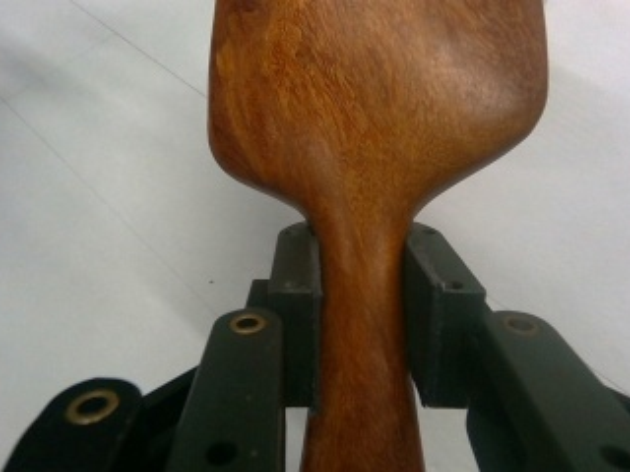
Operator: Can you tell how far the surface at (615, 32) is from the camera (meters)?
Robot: 0.283
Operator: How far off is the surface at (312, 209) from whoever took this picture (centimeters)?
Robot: 9.2
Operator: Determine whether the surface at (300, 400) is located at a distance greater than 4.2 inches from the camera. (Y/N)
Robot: N
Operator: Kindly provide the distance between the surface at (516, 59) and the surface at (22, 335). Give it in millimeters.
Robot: 235
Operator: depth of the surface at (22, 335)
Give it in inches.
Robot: 8.2
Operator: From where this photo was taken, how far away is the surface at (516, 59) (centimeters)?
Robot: 8.9
